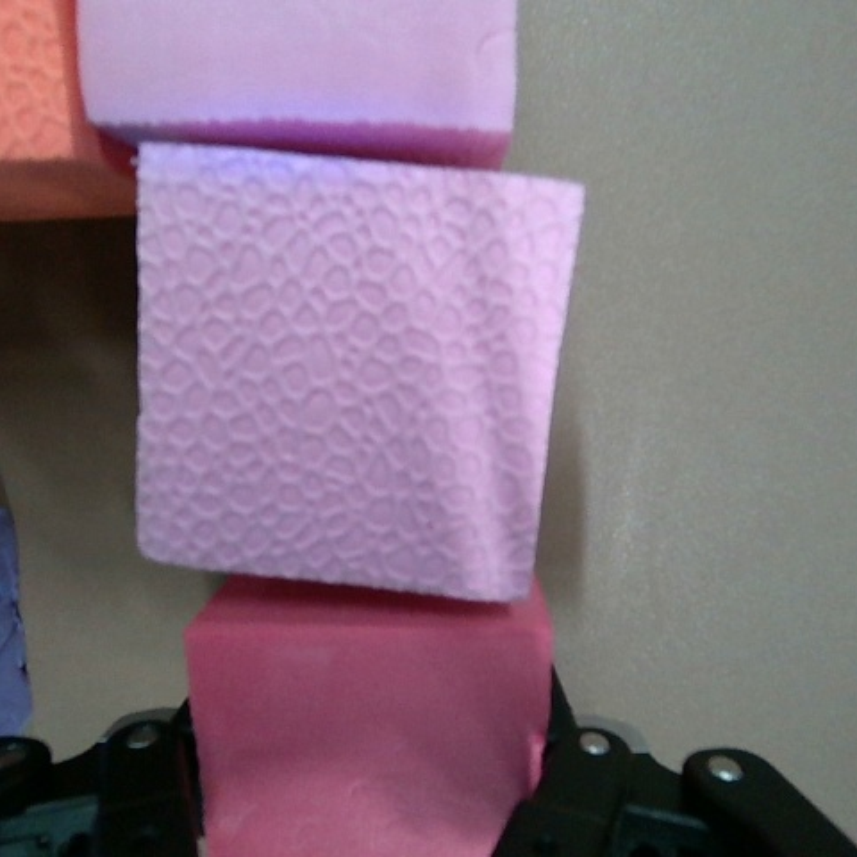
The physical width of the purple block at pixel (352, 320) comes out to 5.8 centimetres.
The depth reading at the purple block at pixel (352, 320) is 9.5 centimetres.
